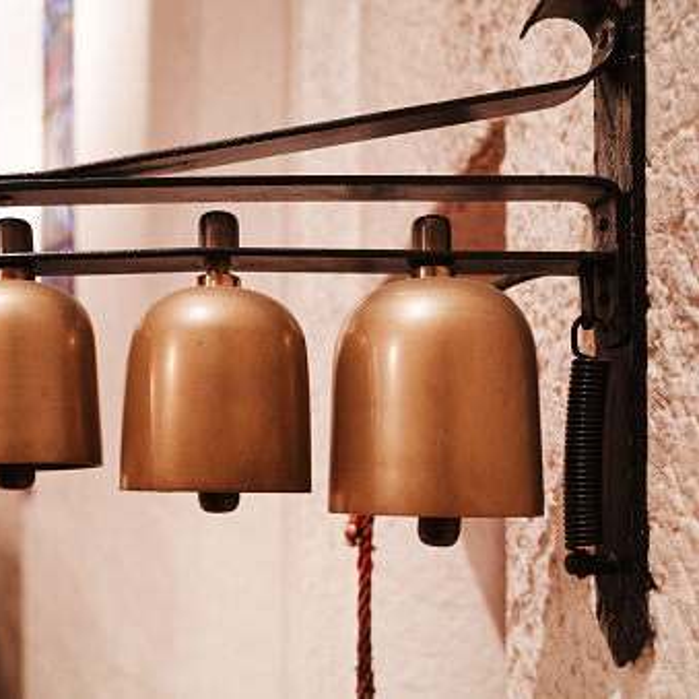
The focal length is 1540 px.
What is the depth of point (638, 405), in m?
0.919
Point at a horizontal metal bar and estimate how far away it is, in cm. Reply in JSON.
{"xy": [260, 188], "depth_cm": 90.0}
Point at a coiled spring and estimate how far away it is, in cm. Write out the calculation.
Location: (584, 446)
Edges: (582, 547), (586, 318)
Size in pixels = √((586 − 582)² + (547 − 318)²) = 229 px
Actual size ≈ 13.4 cm
Depth = focal length × actual size ÷ size in pixels = 1540 × 13.4 ÷ 229 = 90.1 cm
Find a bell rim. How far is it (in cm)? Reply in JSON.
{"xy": [11, 464], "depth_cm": 86.7}
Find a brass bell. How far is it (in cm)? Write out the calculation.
Location: (438, 403)
Edges: (429, 217), (442, 543)
Size in pixels = √((442 − 429)² + (543 − 217)²) = 326 px
Actual size ≈ 17.1 cm
Depth = focal length × actual size ÷ size in pixels = 1540 × 17.1 ÷ 326 = 80.8 cm
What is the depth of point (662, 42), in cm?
91.3
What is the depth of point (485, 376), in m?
0.804
